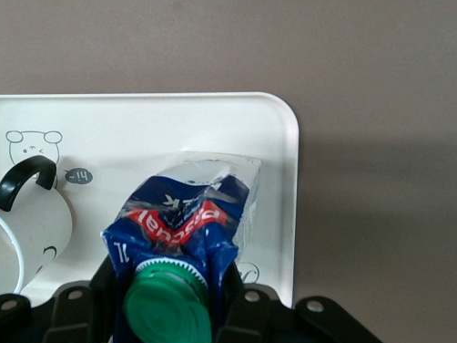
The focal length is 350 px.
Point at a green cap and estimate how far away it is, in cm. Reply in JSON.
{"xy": [167, 316], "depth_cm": 11.8}
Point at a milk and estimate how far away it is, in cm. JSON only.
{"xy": [181, 233], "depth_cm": 13.4}
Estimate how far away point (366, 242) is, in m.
0.308
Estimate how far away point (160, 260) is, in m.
0.123
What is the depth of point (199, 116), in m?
0.310
